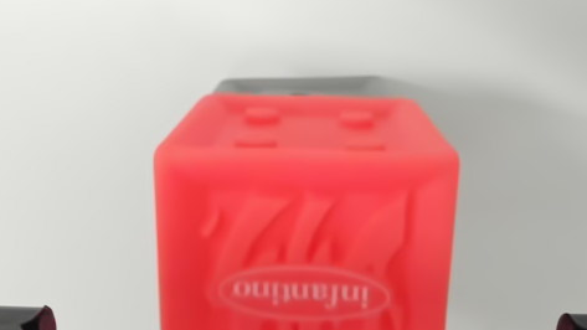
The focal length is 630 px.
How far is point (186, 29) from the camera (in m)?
0.21
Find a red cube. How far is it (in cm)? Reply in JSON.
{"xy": [307, 206], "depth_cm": 11.6}
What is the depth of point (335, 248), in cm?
11.8
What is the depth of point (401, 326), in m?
0.12
